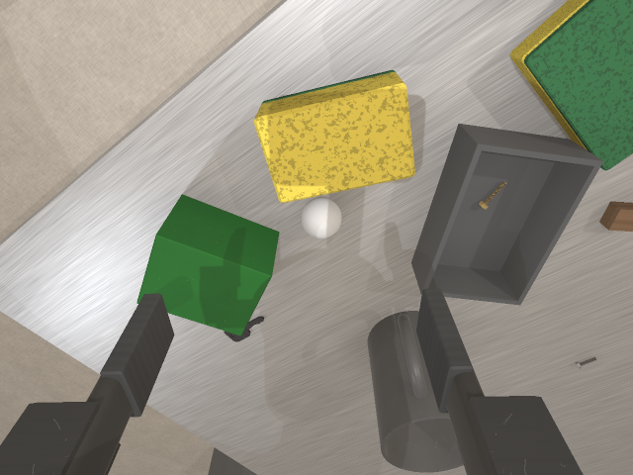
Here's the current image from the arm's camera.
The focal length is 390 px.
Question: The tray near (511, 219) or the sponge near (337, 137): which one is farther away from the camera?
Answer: The farther one is the tray.

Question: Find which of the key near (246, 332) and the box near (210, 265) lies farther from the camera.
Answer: The key, I'd say.

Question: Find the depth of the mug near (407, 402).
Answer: It's about 29.8 centimeters away.

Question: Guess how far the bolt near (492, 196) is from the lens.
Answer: Close to 29.5 centimeters.

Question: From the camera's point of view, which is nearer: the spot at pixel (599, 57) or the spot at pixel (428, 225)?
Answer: That would be the spot at pixel (599, 57).

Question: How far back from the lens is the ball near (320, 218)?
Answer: Estimated at 28.2 centimeters.

